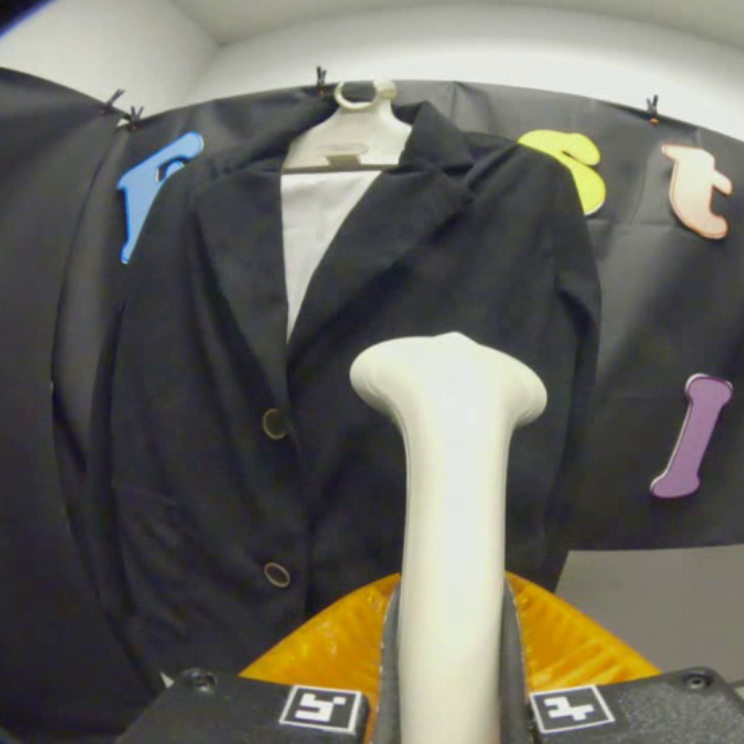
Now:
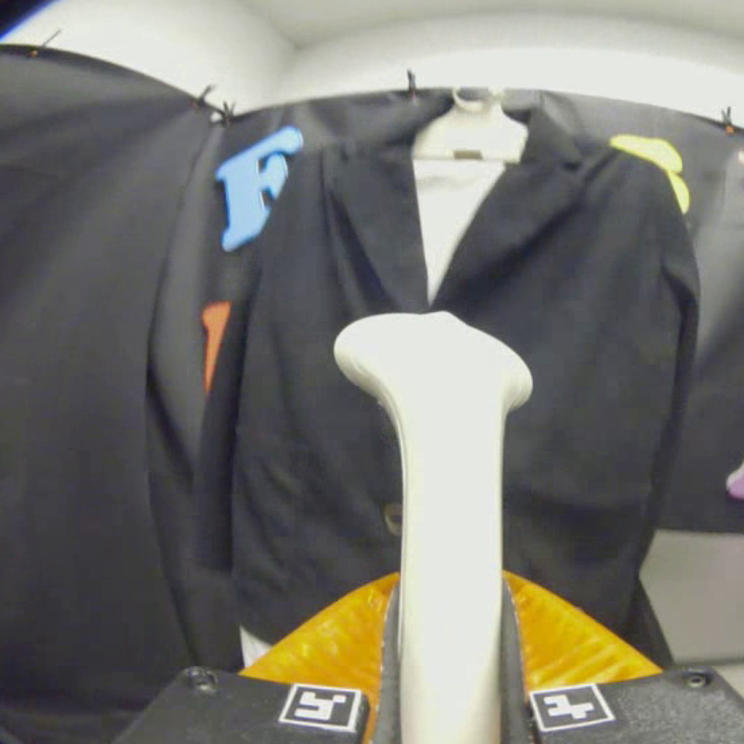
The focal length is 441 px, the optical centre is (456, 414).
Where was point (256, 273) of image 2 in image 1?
[120, 308]
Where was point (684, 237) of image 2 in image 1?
[585, 243]
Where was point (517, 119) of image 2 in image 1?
[403, 118]
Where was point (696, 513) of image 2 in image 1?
[612, 518]
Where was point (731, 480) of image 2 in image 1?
[654, 482]
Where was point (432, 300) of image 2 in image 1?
[290, 335]
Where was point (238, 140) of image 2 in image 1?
[142, 147]
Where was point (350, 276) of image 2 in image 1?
[205, 311]
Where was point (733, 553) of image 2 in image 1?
[654, 571]
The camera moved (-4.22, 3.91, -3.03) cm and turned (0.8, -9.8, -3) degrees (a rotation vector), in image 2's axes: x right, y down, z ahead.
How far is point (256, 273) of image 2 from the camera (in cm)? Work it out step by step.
Same point in image 1: (120, 308)
Lens distortion: too large to triangulate
Estimated depth ≈ 37.2 cm
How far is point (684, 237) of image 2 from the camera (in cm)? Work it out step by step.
Same point in image 1: (585, 243)
Lens distortion: too large to triangulate
Estimated depth ≈ 33.7 cm
